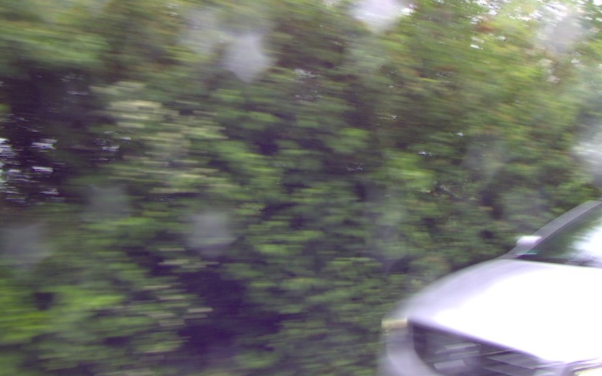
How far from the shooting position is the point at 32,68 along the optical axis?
3769 mm

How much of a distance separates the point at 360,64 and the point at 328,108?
1.24 ft

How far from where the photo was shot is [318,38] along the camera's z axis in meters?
5.15

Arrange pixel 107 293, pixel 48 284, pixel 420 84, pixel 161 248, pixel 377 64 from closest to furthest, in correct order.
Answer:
pixel 48 284, pixel 107 293, pixel 161 248, pixel 377 64, pixel 420 84

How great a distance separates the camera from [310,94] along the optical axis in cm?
478

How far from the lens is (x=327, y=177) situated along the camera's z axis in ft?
16.7

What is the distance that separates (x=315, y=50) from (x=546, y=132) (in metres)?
2.60

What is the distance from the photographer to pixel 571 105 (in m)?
6.85

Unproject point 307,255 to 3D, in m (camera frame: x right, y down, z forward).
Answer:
(0.05, 0.49, 4.84)

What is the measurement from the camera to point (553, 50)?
7653 mm

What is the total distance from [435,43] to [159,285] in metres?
3.23

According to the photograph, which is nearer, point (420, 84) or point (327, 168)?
point (327, 168)

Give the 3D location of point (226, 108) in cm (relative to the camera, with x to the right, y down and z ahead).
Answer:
(-52, -53, 446)

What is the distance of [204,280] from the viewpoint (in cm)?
444

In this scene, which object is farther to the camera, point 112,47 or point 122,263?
point 112,47

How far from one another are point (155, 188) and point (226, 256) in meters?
0.69

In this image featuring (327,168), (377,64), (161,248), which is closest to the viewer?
(161,248)

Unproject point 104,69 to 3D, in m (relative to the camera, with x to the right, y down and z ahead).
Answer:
(-1.44, -0.83, 4.65)

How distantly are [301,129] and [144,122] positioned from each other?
114 centimetres

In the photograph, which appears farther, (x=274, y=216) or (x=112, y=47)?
(x=274, y=216)

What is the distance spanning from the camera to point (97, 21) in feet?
14.4

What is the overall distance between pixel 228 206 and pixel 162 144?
1.97ft

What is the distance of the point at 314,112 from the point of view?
476 cm
